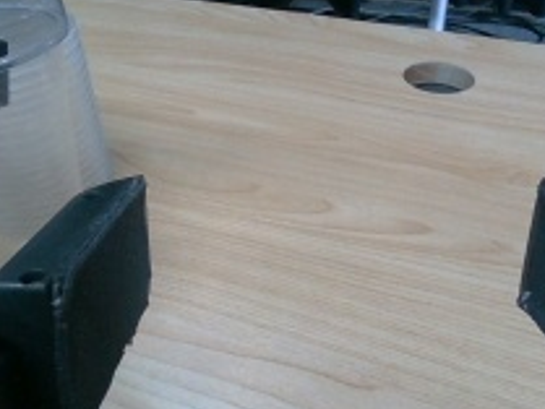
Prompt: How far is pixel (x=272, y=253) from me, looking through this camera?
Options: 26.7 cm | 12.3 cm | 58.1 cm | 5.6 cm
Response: 26.7 cm

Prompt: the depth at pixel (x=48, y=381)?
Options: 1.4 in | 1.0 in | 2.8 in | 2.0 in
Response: 2.8 in

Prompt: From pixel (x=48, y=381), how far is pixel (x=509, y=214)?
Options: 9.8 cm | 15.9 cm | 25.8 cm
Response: 25.8 cm

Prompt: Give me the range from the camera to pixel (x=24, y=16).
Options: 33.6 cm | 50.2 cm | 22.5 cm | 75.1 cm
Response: 22.5 cm

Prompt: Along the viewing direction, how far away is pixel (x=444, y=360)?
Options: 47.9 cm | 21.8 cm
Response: 21.8 cm

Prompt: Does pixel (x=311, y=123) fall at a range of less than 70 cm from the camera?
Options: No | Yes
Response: Yes

